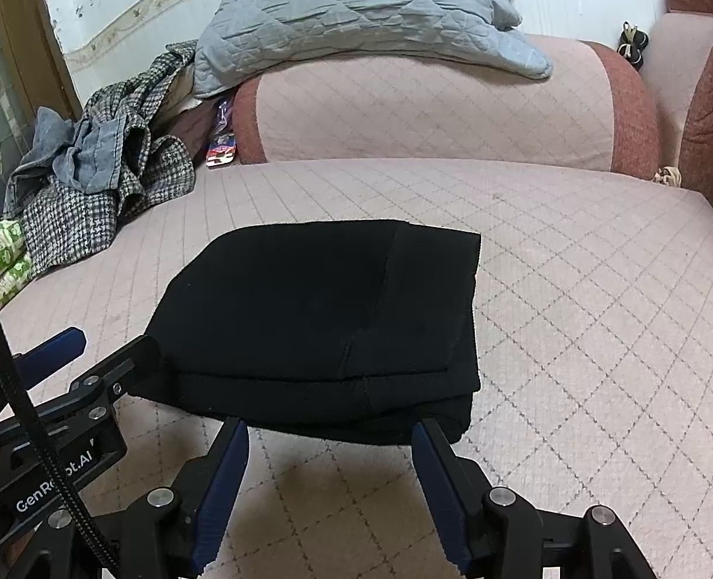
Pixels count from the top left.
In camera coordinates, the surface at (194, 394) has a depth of 184 millimeters.
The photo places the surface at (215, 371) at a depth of 176 millimeters.
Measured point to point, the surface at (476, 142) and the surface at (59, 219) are 690 millimeters apart.
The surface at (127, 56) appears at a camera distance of 860 millimeters.
